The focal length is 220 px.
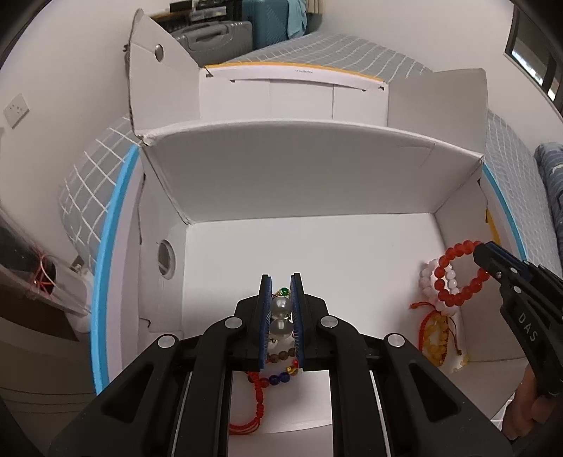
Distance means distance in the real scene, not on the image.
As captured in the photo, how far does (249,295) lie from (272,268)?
0.035 metres

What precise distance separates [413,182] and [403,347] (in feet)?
0.624

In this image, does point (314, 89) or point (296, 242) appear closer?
point (296, 242)

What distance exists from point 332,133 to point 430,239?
206mm

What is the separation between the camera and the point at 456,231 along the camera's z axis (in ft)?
0.694

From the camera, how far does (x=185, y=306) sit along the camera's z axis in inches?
7.24

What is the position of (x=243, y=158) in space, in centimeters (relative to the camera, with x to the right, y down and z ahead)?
(-2.7, -5.3, 15.3)

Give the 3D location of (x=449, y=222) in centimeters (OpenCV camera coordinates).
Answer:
(22.7, -1.1, 22.4)

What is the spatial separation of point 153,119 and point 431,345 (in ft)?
1.141

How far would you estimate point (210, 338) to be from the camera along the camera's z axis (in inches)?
2.61

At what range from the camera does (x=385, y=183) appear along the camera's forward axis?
0.194m

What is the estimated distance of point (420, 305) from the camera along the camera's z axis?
0.195m

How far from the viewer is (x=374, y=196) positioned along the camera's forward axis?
0.696 feet

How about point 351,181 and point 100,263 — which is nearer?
point 100,263

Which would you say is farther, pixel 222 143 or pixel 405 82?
pixel 405 82

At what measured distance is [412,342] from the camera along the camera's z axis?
0.177 m

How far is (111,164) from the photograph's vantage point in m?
0.259

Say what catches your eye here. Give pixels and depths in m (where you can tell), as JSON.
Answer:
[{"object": "open white cardboard box", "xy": [317, 253], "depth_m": 0.218}, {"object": "red cord bracelet", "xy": [259, 404]}, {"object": "pale pink bead bracelet", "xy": [428, 281]}, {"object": "ring", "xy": [457, 278]}]
